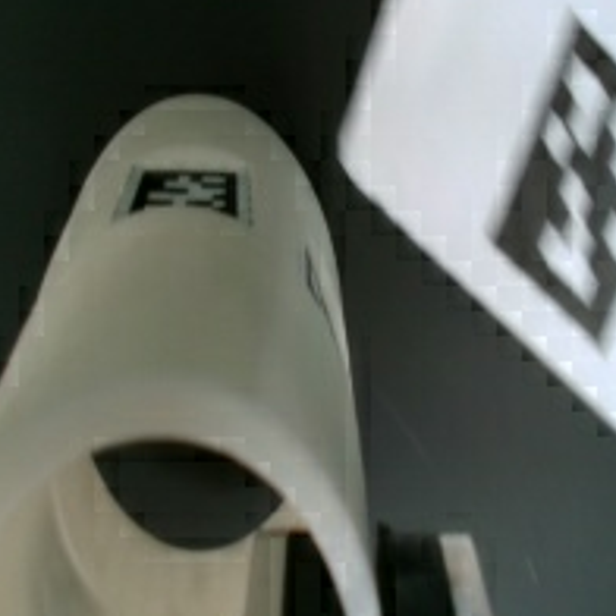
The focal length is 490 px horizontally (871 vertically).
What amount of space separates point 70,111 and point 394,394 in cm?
11.9

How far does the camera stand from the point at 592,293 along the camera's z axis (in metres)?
0.168

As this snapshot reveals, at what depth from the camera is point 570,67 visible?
15.8 centimetres

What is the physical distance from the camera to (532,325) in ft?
0.557

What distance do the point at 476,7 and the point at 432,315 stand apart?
0.058m

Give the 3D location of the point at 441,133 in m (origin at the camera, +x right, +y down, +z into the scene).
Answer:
(0.044, -0.032, 0.162)

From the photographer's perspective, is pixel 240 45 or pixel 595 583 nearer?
pixel 240 45

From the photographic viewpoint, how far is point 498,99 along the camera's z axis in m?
0.160

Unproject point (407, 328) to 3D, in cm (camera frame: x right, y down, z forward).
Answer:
(3.4, 0.4, 17.1)

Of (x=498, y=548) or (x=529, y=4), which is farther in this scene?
(x=498, y=548)

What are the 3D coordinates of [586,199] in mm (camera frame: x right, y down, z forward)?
(93, -20, 164)

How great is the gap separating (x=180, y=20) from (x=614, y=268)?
15.1 centimetres

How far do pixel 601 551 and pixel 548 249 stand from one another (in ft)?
0.227

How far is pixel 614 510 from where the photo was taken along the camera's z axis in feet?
0.586

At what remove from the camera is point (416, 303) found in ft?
0.557

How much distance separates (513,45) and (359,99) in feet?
0.164

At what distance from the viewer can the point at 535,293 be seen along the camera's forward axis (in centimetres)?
16.8

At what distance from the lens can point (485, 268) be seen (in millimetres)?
167

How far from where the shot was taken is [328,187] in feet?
0.540

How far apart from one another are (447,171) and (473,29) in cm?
2.6

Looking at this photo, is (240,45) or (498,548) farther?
(498,548)
